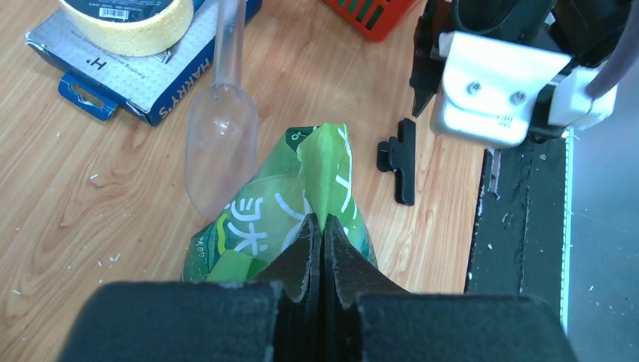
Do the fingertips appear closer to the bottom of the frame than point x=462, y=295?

no

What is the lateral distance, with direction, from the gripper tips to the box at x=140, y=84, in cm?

left: 16

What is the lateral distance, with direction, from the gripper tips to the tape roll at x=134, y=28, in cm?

left: 15

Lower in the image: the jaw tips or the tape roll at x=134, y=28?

the jaw tips

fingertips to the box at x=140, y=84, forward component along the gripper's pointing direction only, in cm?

16

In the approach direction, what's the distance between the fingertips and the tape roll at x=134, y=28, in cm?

17

